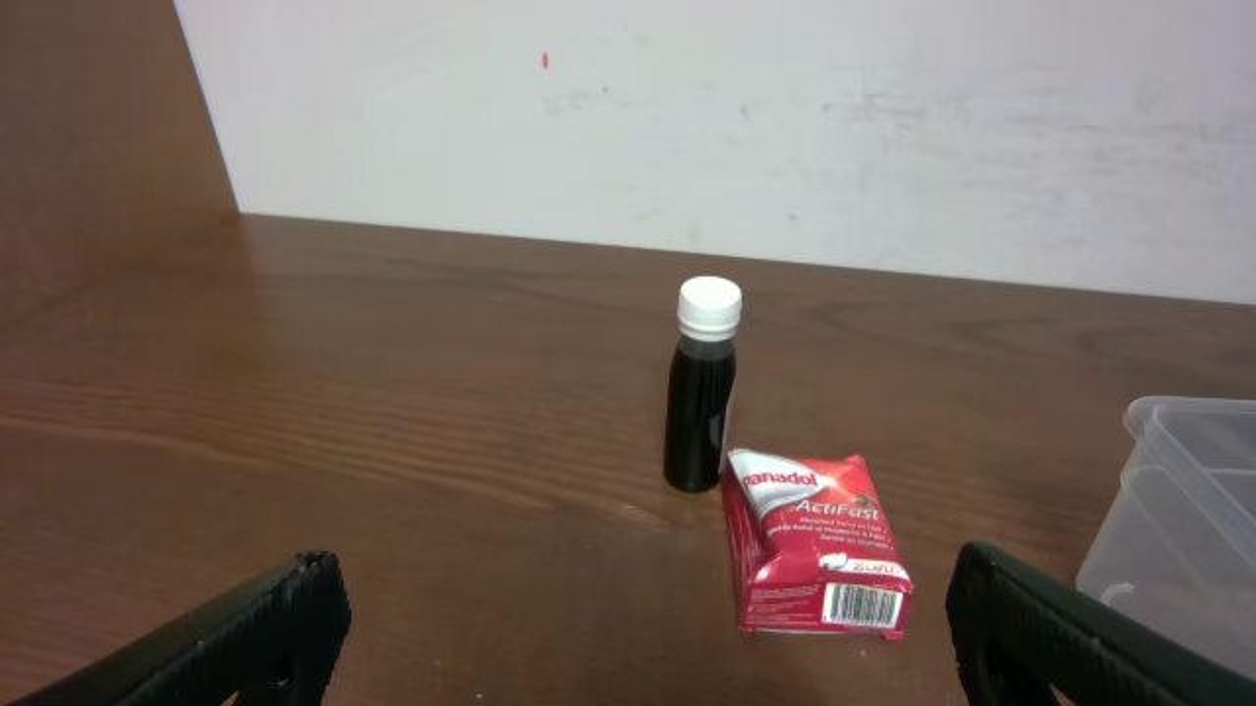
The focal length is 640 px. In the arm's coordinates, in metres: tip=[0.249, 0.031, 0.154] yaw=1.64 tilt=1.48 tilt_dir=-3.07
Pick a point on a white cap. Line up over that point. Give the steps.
White cap: at (709, 310)
Going straight down, the gripper lands: below the picture
Error right in the picture ≈ 0.038 m
Error up in the picture ≈ 0.200 m
Picture right, in the arm's axes = (cos(yaw), sin(yaw)) = (cos(1.64), sin(1.64)) = (-0.069, 0.998)
Picture up, in the arm's axes = (-sin(yaw), cos(yaw)) = (-0.998, -0.069)
Move = error right × picture right + error up × picture up = 0.038 × (-0.069, 0.998) + 0.200 × (-0.998, -0.069) = (-0.202, 0.024) m
New position = tip + move = (0.249, 0.031) + (-0.202, 0.024) = (0.047, 0.055) m
Length of the move = √((-0.202)² + 0.024²) = 0.203 m
Lined up already (within 0.02 m)? 0.203 ≥ 0.02, so no
